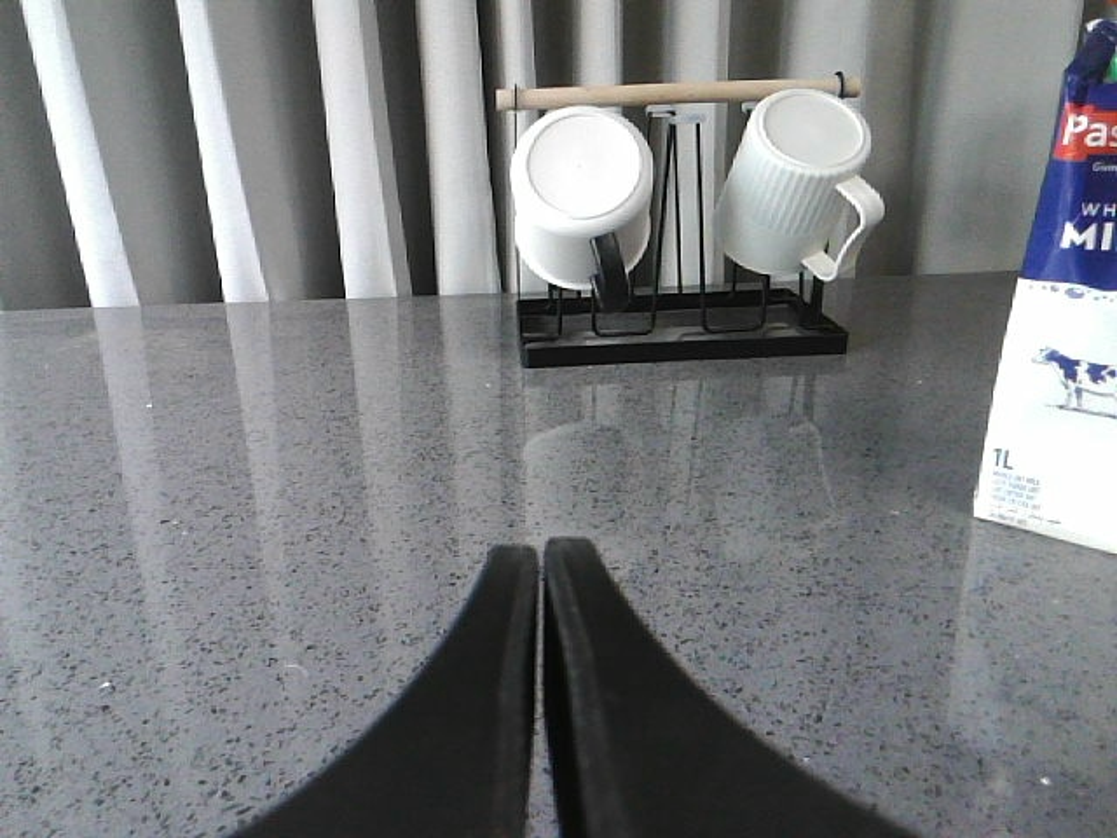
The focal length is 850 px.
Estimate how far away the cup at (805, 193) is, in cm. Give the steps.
Actual span ~ 11.8 cm
Opposite edges: (776, 273), (841, 100)
Span in the image = sqrt((841 - 776)**2 + (273 - 100)**2) = 185 px
Distance from the camera = focal length * actual span / span in the image = 850 * 11.8 / 185 = 54.2 cm
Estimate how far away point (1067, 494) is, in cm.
35.4
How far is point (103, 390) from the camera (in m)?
0.573
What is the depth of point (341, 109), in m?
0.727
